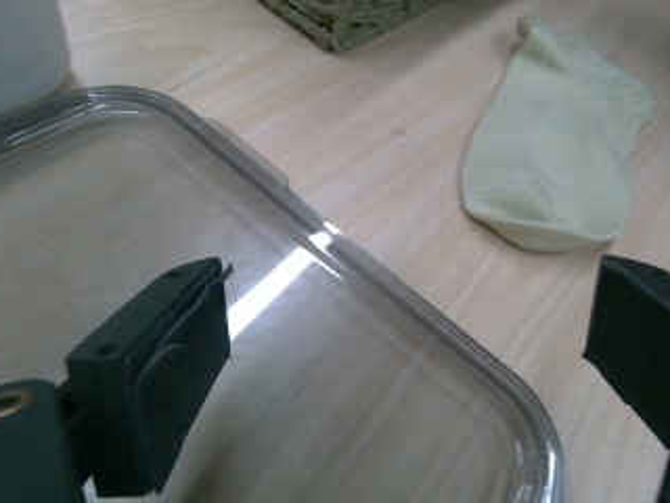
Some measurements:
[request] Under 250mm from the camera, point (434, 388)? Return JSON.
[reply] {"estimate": true}
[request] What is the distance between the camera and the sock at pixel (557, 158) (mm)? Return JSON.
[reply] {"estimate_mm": 213}
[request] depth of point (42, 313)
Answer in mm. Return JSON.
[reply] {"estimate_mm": 128}
